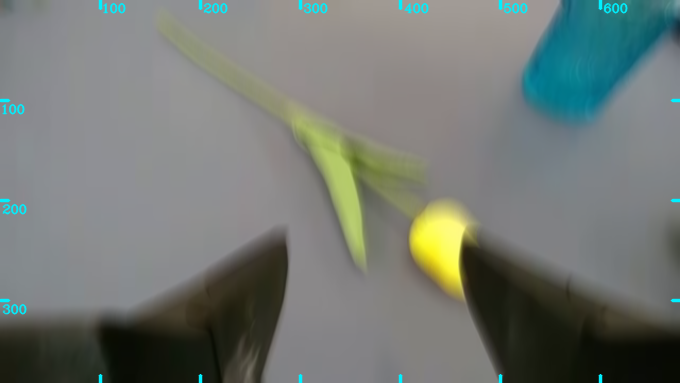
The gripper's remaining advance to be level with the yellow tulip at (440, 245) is 6.5 cm.
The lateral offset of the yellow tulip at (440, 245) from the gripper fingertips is 3.9 cm right.
